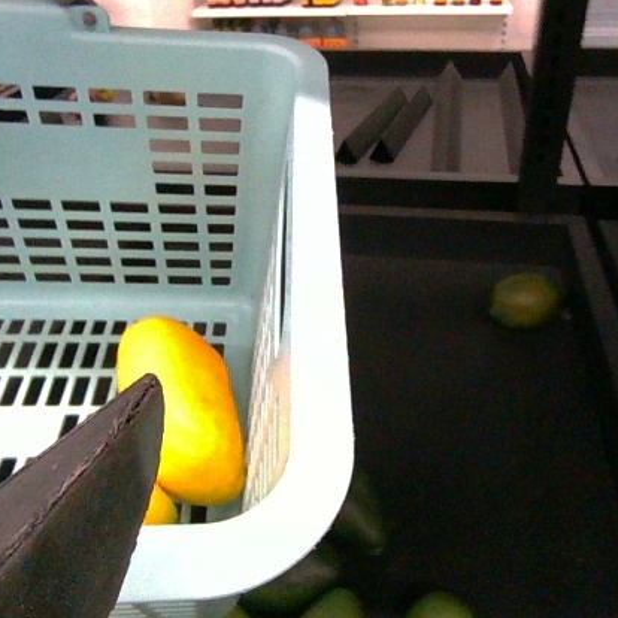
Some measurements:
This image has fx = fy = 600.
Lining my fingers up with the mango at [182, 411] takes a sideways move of 9.7 centimeters left.
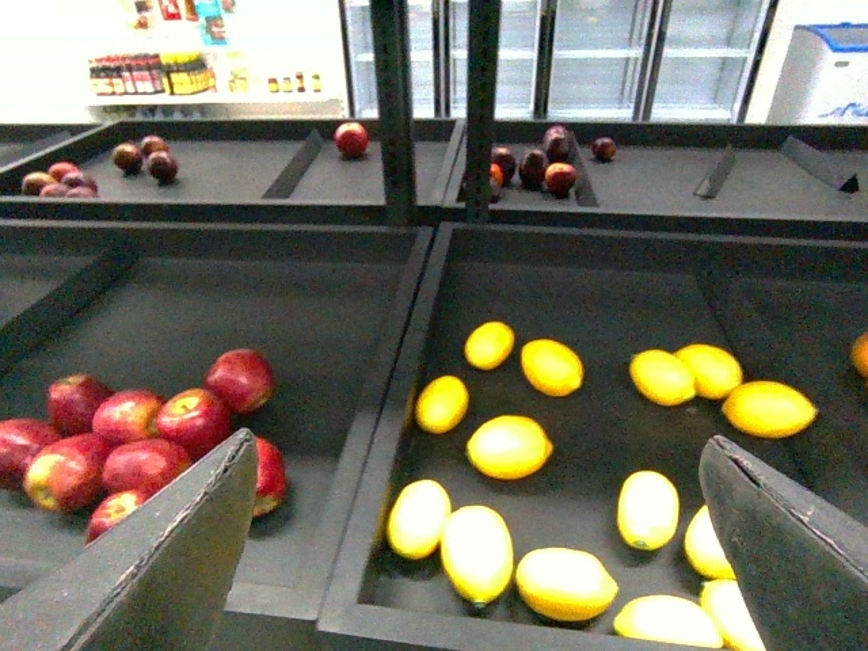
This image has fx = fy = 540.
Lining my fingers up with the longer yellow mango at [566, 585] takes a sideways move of 10.1 centimeters right.
